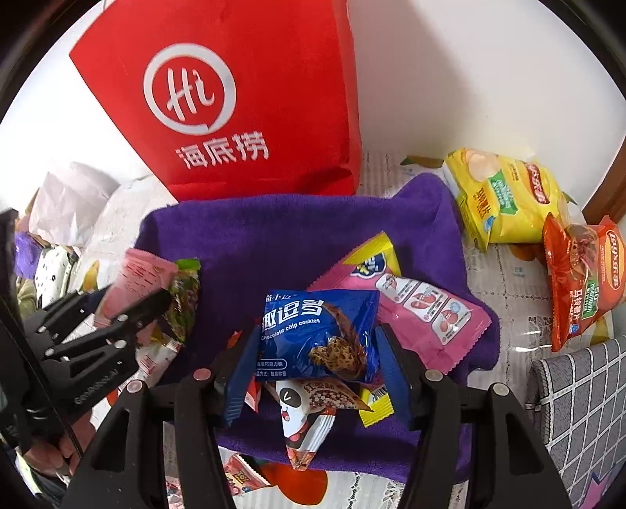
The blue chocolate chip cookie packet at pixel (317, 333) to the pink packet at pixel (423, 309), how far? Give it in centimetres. around 7.0 cm
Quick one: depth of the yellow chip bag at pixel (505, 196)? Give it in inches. around 6.5 in
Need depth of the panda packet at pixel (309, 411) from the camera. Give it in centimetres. around 10.5 cm
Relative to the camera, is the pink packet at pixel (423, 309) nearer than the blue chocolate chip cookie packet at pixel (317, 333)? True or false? false
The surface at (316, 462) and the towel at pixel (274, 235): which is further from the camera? the towel at pixel (274, 235)
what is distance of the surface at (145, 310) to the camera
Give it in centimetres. around 13.0 cm
